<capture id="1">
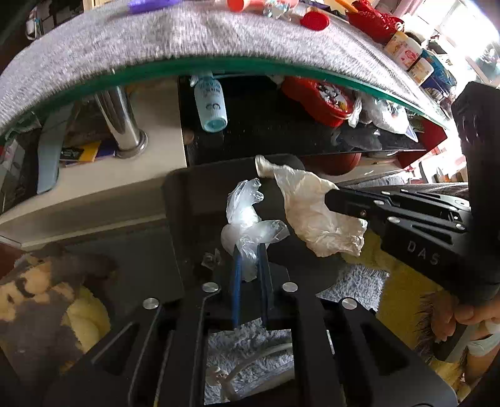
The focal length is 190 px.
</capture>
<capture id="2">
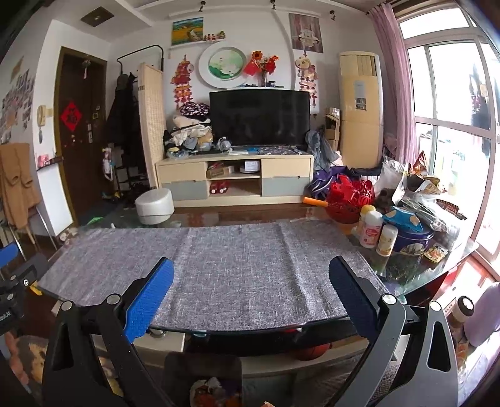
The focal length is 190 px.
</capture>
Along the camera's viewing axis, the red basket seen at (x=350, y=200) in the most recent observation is 57.7 cm out.
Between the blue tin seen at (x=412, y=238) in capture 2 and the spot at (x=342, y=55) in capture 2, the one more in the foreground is the blue tin seen at (x=412, y=238) in capture 2.
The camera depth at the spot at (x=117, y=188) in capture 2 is 201.3 cm.
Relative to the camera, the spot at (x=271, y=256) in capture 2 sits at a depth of 49.6 cm.
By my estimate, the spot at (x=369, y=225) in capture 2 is 47.1 cm from the camera.
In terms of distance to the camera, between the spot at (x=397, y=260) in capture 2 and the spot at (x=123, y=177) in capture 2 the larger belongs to the spot at (x=123, y=177) in capture 2.
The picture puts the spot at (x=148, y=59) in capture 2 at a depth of 160.5 cm.
